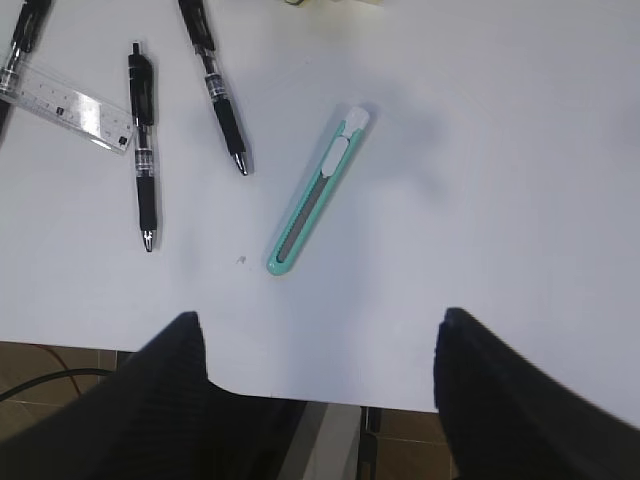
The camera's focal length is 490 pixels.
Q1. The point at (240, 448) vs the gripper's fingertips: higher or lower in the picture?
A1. Lower.

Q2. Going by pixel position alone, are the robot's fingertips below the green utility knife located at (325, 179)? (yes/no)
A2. Yes.

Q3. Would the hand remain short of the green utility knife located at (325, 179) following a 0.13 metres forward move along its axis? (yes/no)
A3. Yes.

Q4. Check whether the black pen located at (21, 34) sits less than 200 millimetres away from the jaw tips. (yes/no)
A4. No.

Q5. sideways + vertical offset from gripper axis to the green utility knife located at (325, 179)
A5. 0.009 metres right, then 0.038 metres down.

